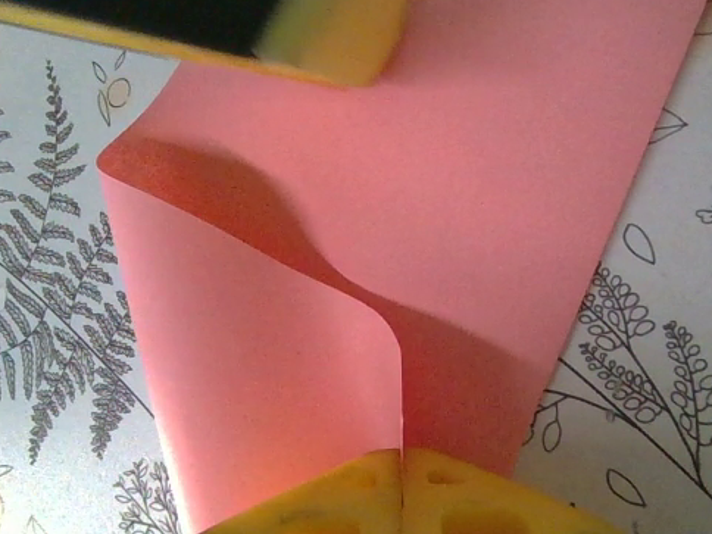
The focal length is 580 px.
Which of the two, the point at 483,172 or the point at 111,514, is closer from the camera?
the point at 483,172

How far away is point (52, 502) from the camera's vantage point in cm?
12.7

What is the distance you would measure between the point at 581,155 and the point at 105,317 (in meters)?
0.10

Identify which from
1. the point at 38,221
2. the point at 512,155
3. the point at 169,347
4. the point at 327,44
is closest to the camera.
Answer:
the point at 327,44

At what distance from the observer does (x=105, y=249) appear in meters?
0.13

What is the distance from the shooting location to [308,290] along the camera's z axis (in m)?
0.11

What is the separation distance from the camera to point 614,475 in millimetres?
83

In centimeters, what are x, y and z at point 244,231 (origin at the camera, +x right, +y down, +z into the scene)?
(-2.2, -0.7, 11.6)

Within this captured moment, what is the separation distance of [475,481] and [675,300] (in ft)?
0.13

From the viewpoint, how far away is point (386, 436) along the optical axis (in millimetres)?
97

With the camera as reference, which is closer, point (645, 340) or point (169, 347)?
point (645, 340)

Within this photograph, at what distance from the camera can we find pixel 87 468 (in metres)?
0.12

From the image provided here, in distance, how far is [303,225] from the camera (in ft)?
0.36

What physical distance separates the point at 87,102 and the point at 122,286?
1.91 inches

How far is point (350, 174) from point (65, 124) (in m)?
0.08

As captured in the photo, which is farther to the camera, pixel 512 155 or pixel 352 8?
pixel 512 155

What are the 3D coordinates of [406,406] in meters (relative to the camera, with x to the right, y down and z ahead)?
(0.009, 0.023, 0.096)

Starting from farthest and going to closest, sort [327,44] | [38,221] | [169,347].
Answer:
[38,221], [169,347], [327,44]

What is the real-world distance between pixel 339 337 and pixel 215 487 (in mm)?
38

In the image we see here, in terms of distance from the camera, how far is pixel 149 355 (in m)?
0.12

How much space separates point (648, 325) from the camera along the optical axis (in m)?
0.09

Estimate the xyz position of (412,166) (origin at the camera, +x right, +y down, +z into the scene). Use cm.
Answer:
(1.0, -1.8, 10.2)
